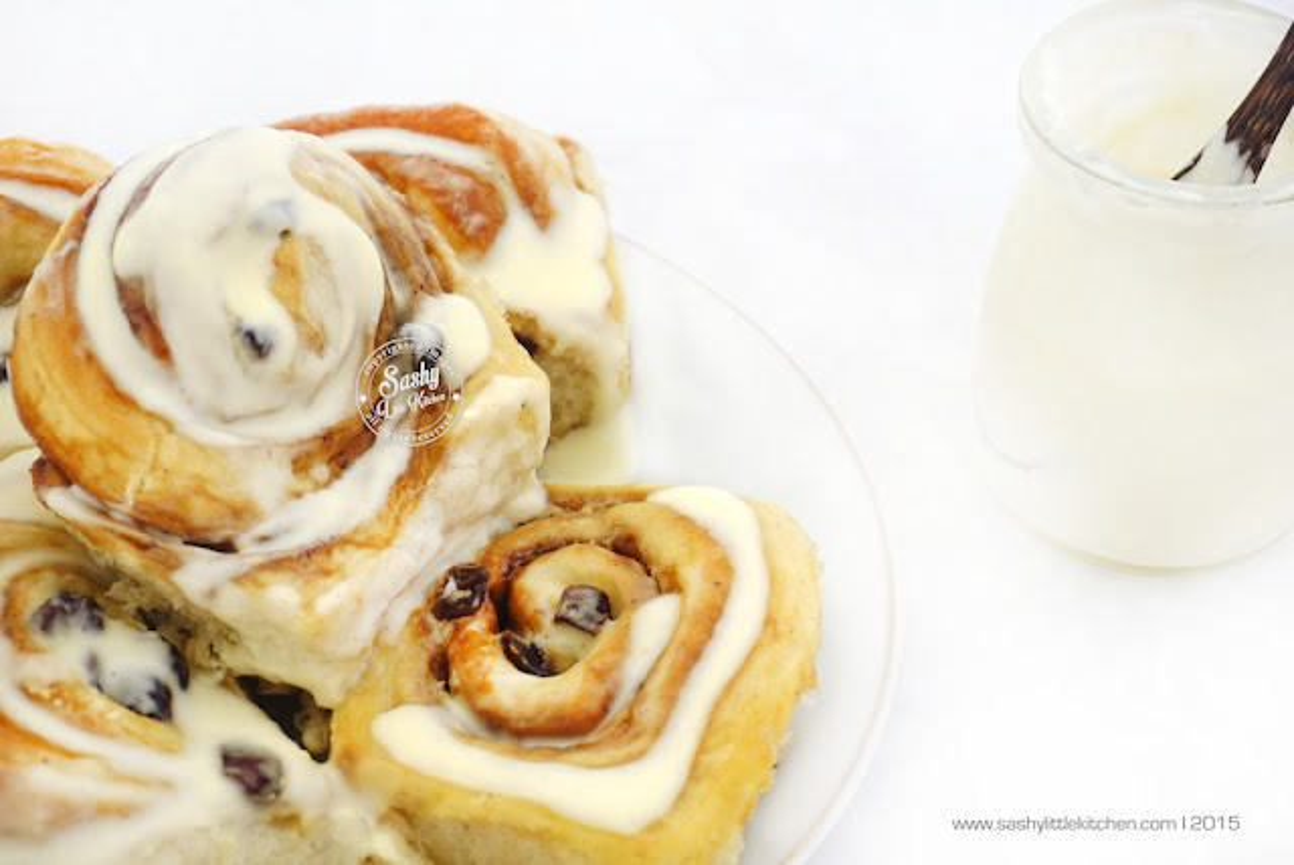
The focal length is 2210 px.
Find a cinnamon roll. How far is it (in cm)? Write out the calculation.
Location: (273, 397)
Endpoints: (116, 174), (403, 587)
Size in pixels = √((403 - 116)² + (587 - 174)²) = 503 px
Actual size ≈ 7.8 cm
Distance from the camera = focal length · actual size / size in pixels = 2210 · 7.8 / 503 = 34.3 cm
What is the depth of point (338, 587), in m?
0.342
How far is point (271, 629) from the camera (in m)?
0.342
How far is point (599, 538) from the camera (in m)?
0.374
